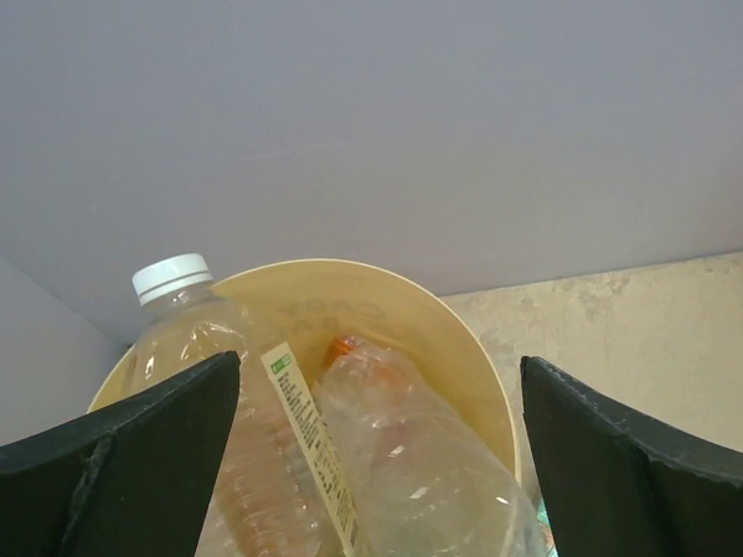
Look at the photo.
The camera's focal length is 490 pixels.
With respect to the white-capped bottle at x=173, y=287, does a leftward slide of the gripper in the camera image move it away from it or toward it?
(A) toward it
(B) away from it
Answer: (A) toward it
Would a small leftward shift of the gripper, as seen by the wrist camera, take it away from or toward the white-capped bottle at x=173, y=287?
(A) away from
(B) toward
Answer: (B) toward
